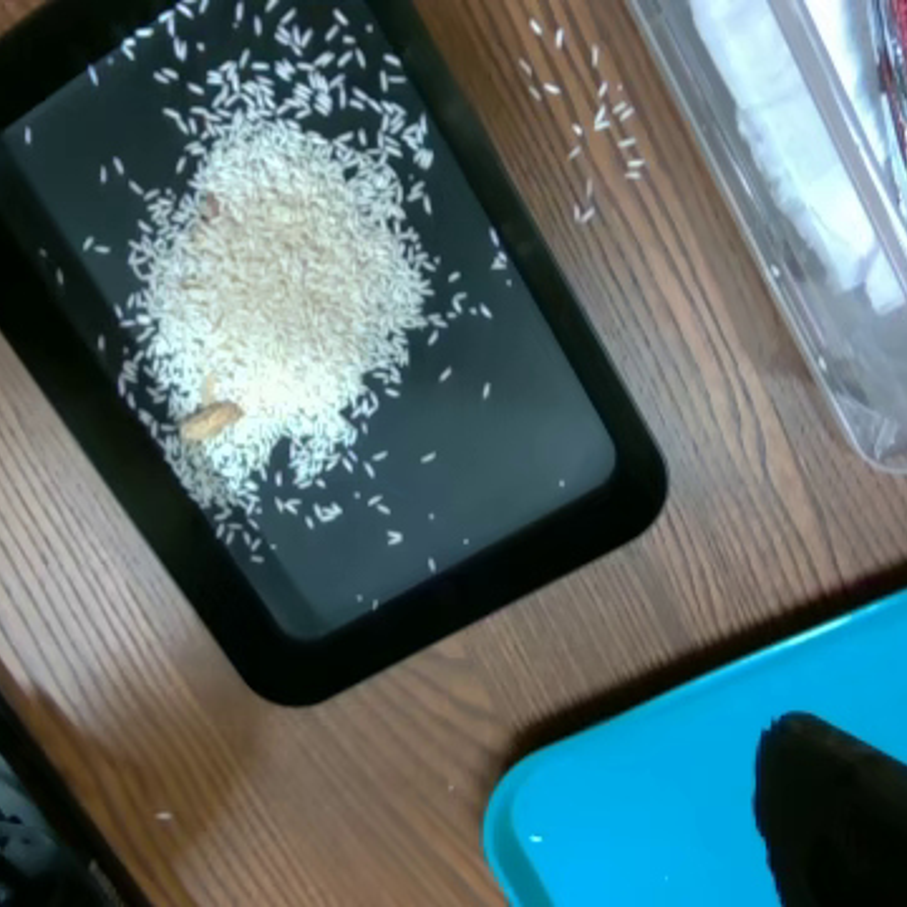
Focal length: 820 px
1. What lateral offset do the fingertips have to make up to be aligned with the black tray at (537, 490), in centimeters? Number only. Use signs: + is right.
+7.0
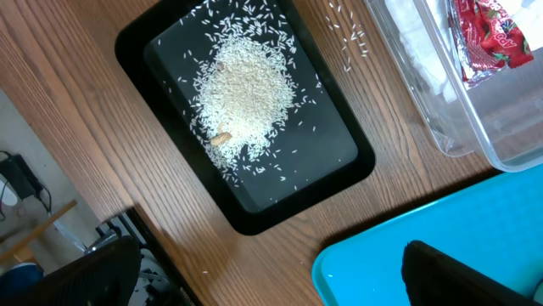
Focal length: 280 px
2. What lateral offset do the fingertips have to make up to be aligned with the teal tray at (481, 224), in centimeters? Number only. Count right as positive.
+26.9
